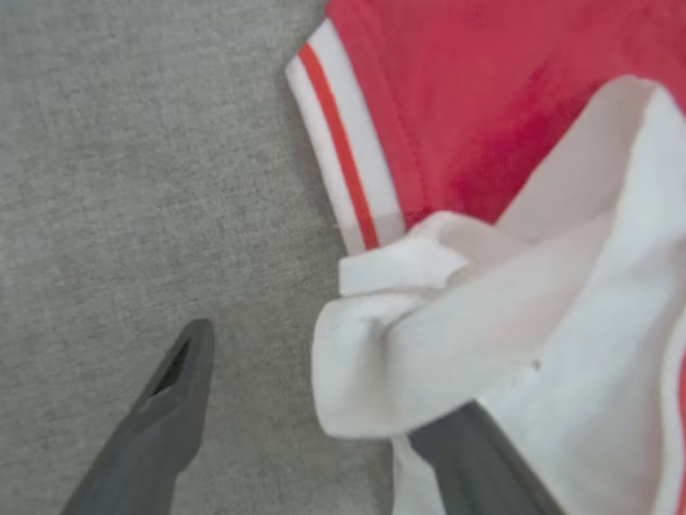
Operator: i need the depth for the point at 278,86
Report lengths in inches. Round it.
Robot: 4 in
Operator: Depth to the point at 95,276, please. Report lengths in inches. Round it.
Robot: 4 in
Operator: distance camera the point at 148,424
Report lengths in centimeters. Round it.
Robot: 7 cm
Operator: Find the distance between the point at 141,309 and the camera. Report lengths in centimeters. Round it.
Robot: 10 cm
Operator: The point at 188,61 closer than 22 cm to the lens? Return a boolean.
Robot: True
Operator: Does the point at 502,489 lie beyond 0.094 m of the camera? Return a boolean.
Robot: False
